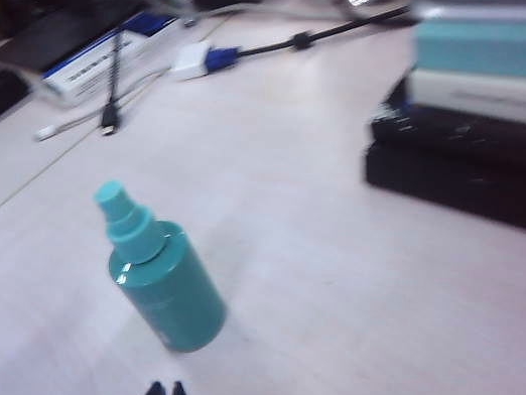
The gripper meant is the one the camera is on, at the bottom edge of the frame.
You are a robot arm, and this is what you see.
[request] side-to-side offset of the sprayer from fingertips
I need it in millimeters.
[reply] left by 22 millimeters
[request] How far ahead of the fingertips, in the direction they point, is the sprayer? I need it in millimeters.
[reply] 121 millimeters
